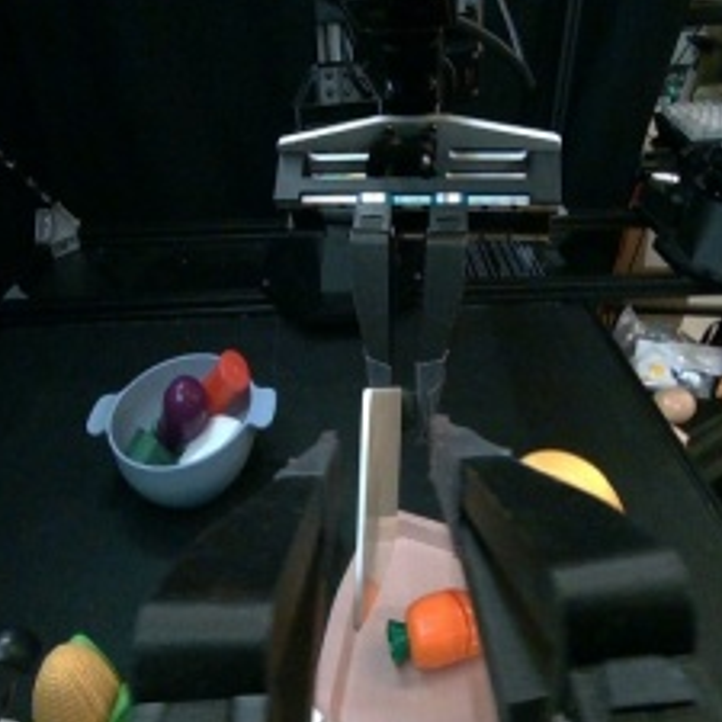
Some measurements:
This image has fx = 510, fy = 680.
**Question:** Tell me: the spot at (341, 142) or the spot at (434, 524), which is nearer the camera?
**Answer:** the spot at (341, 142)

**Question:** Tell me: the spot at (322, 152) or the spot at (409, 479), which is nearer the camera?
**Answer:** the spot at (322, 152)

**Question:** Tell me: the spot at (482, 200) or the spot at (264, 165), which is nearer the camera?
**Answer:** the spot at (482, 200)

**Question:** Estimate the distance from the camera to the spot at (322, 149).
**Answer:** 25 centimetres

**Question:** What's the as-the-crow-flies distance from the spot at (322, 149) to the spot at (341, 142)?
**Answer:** 1 centimetre

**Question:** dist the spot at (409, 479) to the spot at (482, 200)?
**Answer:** 29 centimetres

